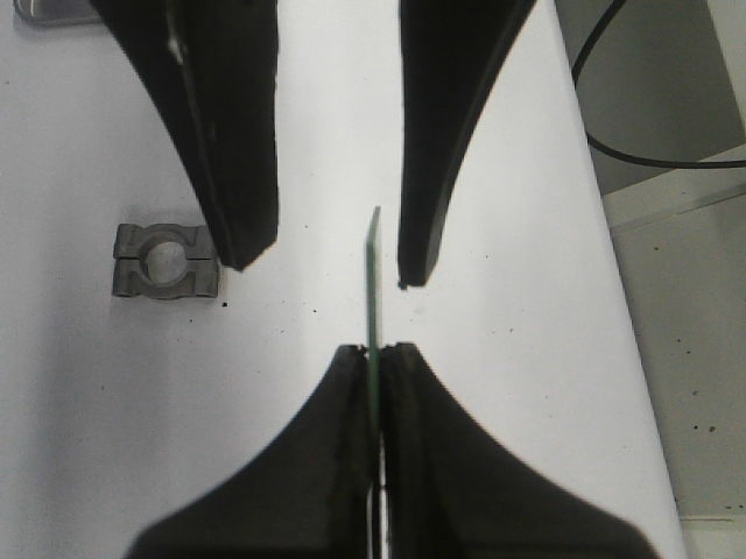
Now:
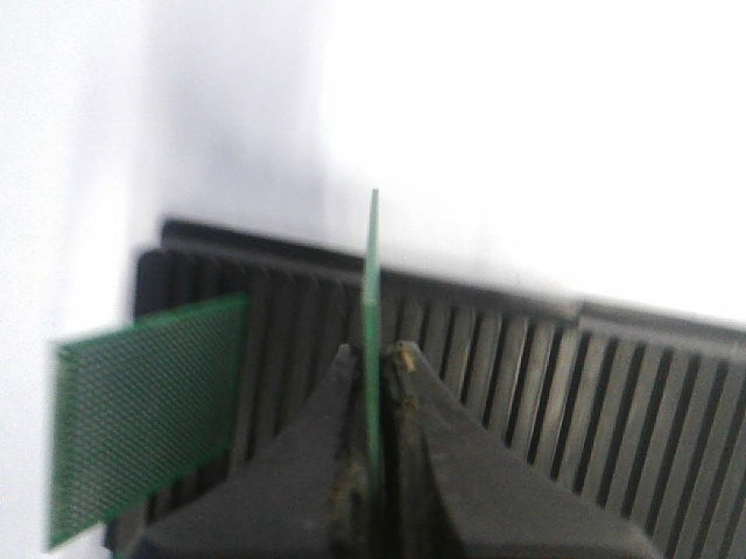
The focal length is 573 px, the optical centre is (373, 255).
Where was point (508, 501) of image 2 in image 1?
on the gripper
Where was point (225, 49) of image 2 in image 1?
out of view
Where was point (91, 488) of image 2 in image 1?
out of view
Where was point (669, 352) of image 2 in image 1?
out of view
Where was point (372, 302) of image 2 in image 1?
moved
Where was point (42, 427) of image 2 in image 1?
out of view
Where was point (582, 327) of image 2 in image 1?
out of view
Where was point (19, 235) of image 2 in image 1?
out of view
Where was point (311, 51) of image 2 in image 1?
out of view
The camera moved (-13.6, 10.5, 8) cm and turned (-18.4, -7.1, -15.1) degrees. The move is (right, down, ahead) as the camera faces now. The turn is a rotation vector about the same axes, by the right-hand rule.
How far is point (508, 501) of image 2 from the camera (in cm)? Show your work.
In image 1: it moves with the camera, so can't triangulate
Depth ≈ 6.1 cm
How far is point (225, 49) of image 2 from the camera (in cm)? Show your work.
In image 1: out of view, so can't triangulate
Depth ≈ 24.3 cm
